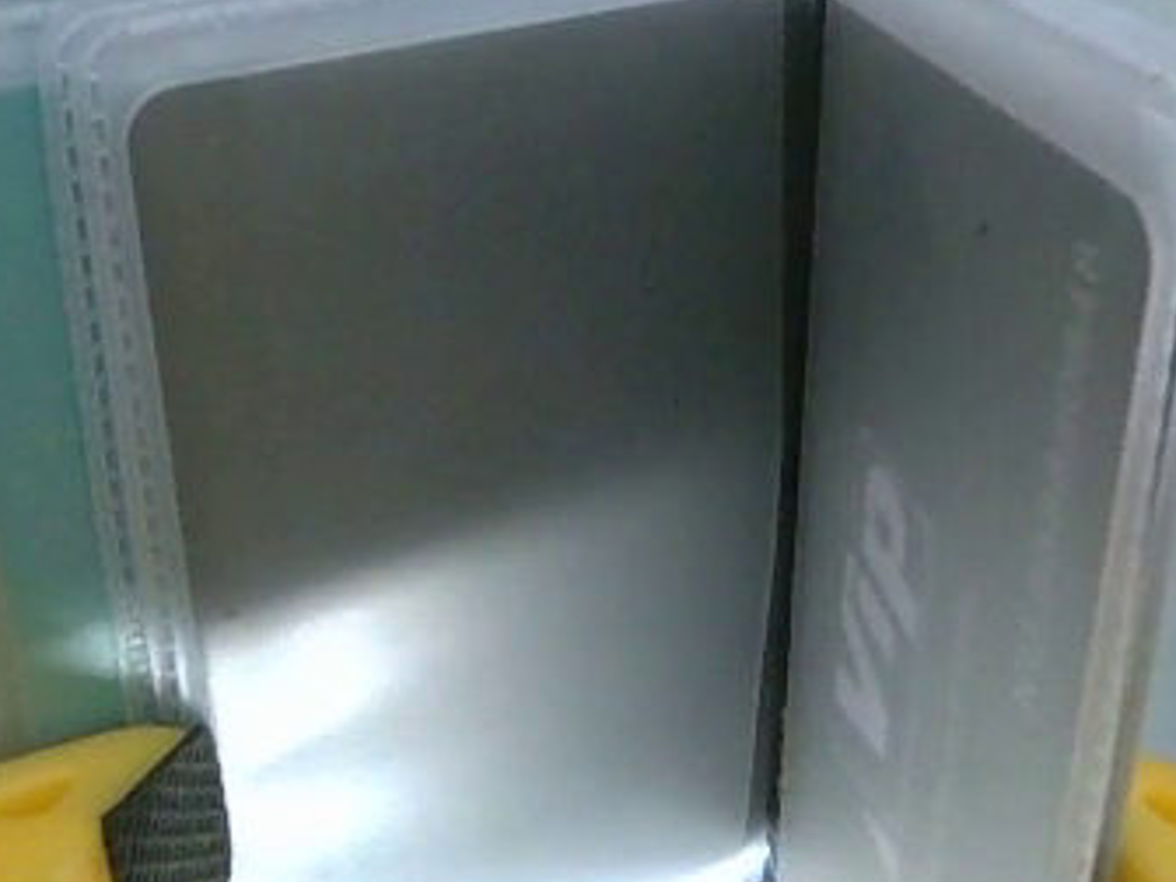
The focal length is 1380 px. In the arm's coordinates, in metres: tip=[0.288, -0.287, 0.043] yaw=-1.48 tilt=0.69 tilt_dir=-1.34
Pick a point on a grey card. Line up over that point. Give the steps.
Grey card: at (957, 568)
Where the gripper would land: (500, 707)
Error right in the image ≈ 0.013 m
Error up in the image ≈ 0.021 m
Image right, in the arm's axes = (cos(yaw), sin(yaw)) = (cos(-1.48), sin(-1.48)) = (0.091, -0.996)
Image up, in the arm's axes = (-sin(yaw), cos(yaw)) = (0.996, 0.091)
Move = error right * image right + error up * image up = 0.013 * (0.091, -0.996) + 0.021 * (0.996, 0.091) = (0.022, -0.011) m
Target = tip + move = (0.288, -0.287) + (0.022, -0.011) = (0.310, -0.298) m
Length of the move = sqrt(0.022^2 + (-0.011)^2) = 0.025 m
Lined up before the move (within 0.02 m)? 0.025 >= 0.02, so no
